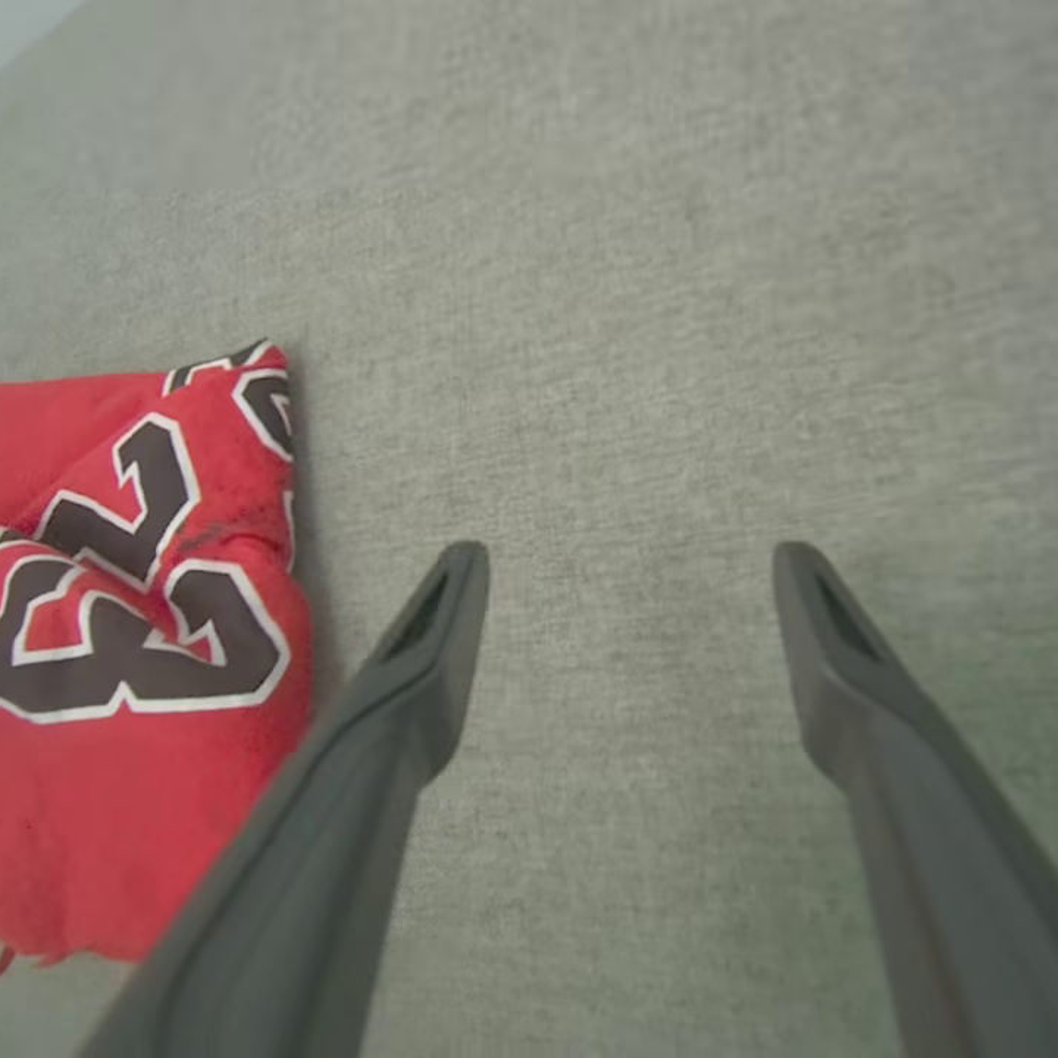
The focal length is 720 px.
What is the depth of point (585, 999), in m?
0.143
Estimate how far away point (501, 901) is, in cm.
15.2
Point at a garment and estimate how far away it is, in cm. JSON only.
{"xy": [34, 614], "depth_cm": 16.4}
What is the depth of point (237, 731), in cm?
15.4
